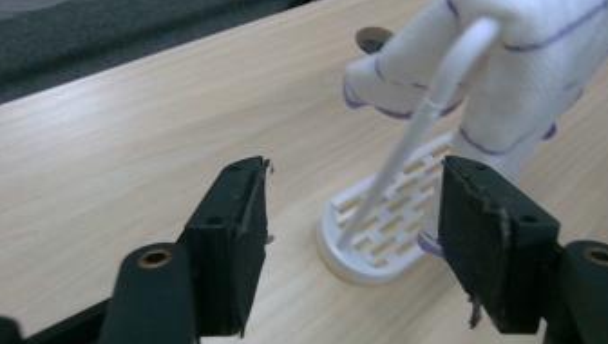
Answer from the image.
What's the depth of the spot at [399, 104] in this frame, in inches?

~6.7 inches

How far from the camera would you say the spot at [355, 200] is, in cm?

~27.8 centimeters

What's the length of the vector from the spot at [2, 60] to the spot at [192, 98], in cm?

~111.1 centimeters

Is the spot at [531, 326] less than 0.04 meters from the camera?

no

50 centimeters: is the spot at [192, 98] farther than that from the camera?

no

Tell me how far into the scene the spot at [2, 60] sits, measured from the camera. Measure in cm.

~111.3 centimeters

